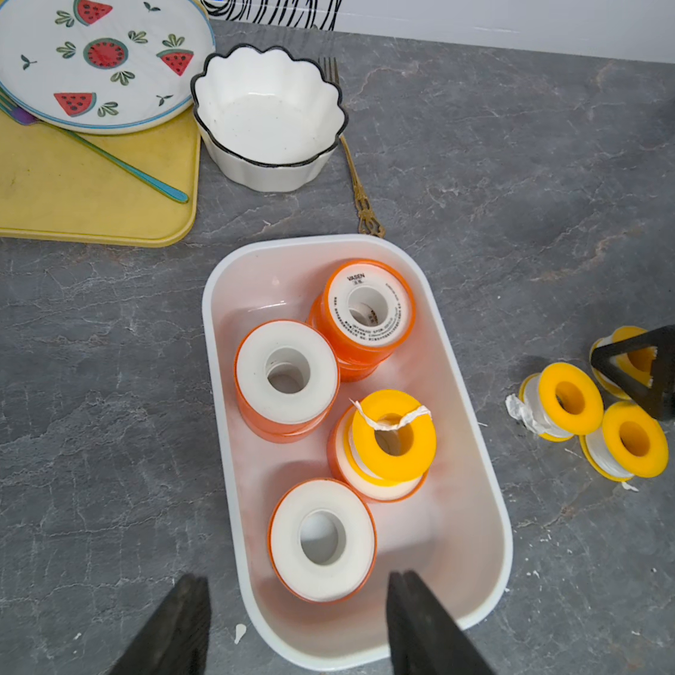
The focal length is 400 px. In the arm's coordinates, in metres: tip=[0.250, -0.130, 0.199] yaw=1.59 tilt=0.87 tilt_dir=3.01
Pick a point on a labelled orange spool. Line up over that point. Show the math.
Labelled orange spool: pixel (364, 303)
Where the gripper would land: (249, 555)
Gap right in the image: about 0.078 m
Gap up in the image: about 0.165 m
Image right, in the arm's axes = (cos(yaw), sin(yaw)) = (cos(1.59), sin(1.59)) = (-0.019, 1.000)
Image up, in the arm's axes = (-sin(yaw), cos(yaw)) = (-1.000, -0.019)
Move = gap right * image right + gap up * image up = 0.078 * (-0.019, 1.000) + 0.165 * (-1.000, -0.019) = (-0.166, 0.075) m
Target = tip + move = (0.250, -0.130) + (-0.166, 0.075) = (0.084, -0.055) m
Distance to move = sqrt((-0.166)^2 + 0.075^2) = 0.182 m
Lined up before the move (within 0.02 m)? 0.182 >= 0.02, so no
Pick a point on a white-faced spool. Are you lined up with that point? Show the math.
White-faced spool: pixel (286, 378)
Where the gripper would land: (249, 555)
Gap right in the image: about 0.021 m
Gap up in the image: about 0.110 m
Image right, in the arm's axes = (cos(yaw), sin(yaw)) = (cos(1.59), sin(1.59)) = (-0.019, 1.000)
Image up, in the arm's axes = (-sin(yaw), cos(yaw)) = (-1.000, -0.019)
Move = gap right * image right + gap up * image up = 0.021 * (-0.019, 1.000) + 0.110 * (-1.000, -0.019) = (-0.110, 0.019) m
Target = tip + move = (0.250, -0.130) + (-0.110, 0.019) = (0.140, -0.111) m
Distance to move = sqrt((-0.110)^2 + 0.019^2) = 0.112 m
Lined up (within 0.02 m)? 0.112 >= 0.02, so no
